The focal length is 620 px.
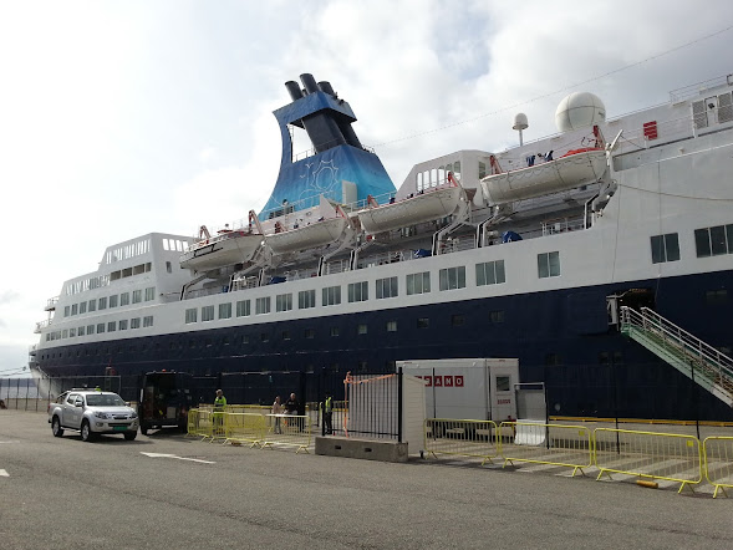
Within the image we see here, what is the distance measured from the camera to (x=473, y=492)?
1046 cm

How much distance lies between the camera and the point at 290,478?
1172cm

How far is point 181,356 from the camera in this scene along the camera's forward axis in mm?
42613

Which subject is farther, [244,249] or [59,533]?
[244,249]

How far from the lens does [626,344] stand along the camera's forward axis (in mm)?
22606

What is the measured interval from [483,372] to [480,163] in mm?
15055

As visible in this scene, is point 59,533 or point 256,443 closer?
point 59,533

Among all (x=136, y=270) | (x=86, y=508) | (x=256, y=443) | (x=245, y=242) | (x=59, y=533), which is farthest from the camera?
(x=136, y=270)

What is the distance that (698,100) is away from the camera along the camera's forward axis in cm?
2450

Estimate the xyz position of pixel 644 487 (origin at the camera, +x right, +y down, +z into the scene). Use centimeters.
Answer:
(503, 384, 1130)

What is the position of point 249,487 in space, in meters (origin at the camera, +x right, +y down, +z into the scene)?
(-1.99, 3.60, 10.50)

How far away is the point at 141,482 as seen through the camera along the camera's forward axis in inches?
426

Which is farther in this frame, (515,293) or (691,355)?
(515,293)

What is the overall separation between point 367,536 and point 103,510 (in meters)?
3.71

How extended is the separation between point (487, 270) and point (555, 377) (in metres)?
5.85

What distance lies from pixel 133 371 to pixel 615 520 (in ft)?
144

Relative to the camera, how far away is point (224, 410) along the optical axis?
68.4 ft

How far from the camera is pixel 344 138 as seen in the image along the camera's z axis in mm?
42296

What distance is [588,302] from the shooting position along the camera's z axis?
936 inches

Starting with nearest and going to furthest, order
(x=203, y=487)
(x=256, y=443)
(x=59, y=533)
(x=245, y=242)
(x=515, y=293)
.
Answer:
(x=59, y=533) < (x=203, y=487) < (x=256, y=443) < (x=515, y=293) < (x=245, y=242)

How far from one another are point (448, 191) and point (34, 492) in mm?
23107

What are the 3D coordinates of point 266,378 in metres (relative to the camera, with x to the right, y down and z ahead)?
(-5.72, 5.96, 35.49)

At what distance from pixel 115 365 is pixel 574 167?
3815 centimetres
